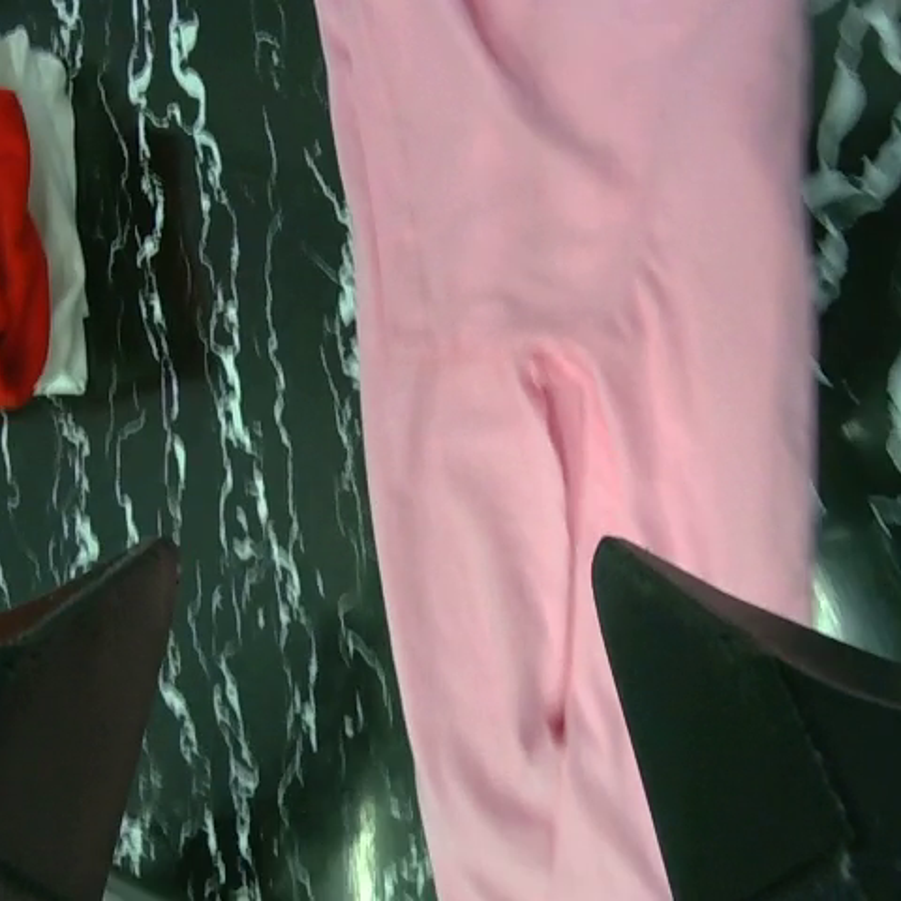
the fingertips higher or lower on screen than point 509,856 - higher
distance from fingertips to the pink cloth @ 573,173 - 0.261 meters
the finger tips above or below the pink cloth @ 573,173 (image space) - below
